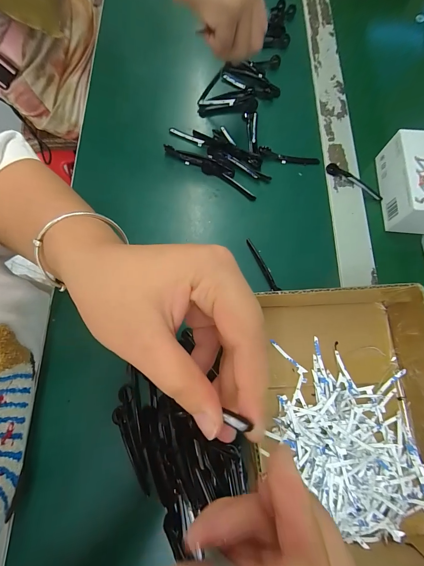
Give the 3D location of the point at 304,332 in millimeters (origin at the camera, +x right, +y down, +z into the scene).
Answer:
(91, 49, 263)

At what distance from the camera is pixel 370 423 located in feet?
0.788

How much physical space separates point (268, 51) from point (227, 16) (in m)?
0.182

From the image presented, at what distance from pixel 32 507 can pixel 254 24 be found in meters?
0.472

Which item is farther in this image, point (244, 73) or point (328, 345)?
point (244, 73)

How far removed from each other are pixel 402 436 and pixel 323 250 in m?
0.197

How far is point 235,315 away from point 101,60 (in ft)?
1.276

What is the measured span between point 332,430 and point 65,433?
0.270 m

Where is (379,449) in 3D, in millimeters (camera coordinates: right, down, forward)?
(144, 143, 230)

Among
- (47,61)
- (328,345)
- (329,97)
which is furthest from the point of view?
(47,61)

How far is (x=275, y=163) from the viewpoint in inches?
12.71

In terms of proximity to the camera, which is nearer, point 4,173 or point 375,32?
point 4,173

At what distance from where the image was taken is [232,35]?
0.246m

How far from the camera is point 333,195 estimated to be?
31.7 centimetres

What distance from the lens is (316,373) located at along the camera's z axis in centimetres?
24.9

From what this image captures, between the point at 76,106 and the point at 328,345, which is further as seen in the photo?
the point at 76,106

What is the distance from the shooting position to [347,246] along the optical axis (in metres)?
0.313

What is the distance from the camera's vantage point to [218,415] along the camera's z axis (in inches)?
4.77

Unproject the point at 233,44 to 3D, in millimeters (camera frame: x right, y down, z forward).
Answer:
(21, -230, 258)

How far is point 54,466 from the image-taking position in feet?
0.872

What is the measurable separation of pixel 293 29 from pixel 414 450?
0.528 metres

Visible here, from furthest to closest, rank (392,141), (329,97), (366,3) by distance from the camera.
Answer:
1. (366,3)
2. (329,97)
3. (392,141)

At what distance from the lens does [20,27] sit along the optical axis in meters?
0.484
